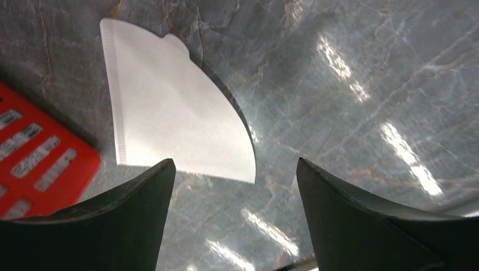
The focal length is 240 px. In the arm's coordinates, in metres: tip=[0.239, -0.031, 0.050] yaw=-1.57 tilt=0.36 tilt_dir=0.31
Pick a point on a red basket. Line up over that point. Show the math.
Red basket: at (50, 162)
Spot straight below the gripper: (241, 132)
Error right in the picture ≈ -0.125 m
Error up in the picture ≈ -0.006 m
Picture right, in the arm's axes = (cos(yaw), sin(yaw)) = (cos(-1.57), sin(-1.57)) = (0.001, -1.000)
Picture up, in the arm's axes = (-sin(yaw), cos(yaw)) = (1.000, 0.001)
Move = error right × picture right + error up × picture up = -0.125 × (0.001, -1.000) + (-0.006) × (1.000, 0.001) = (-0.006, 0.125) m
Target = tip + move = (0.239, -0.031) + (-0.006, 0.125) = (0.233, 0.094) m
Length of the move = √((-0.006)² + 0.125²) = 0.125 m
Lined up before moving (within 0.02 m)? 0.125 ≥ 0.02, so no
